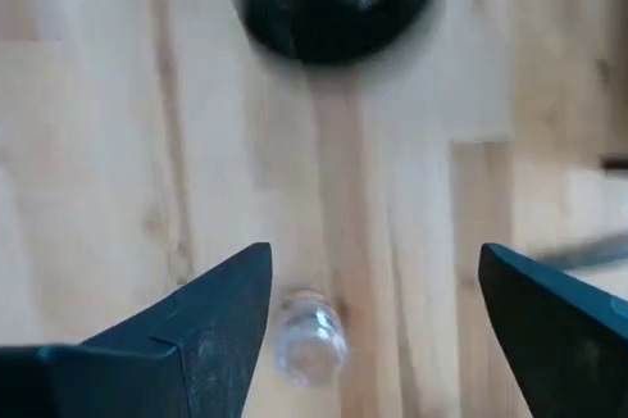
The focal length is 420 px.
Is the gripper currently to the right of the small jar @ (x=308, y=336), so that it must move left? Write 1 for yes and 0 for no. 1
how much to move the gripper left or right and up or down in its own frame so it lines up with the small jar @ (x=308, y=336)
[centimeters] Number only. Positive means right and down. -2.7, 9.6
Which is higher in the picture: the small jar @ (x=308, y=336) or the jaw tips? the jaw tips
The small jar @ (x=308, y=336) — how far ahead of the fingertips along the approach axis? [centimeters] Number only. 8.4
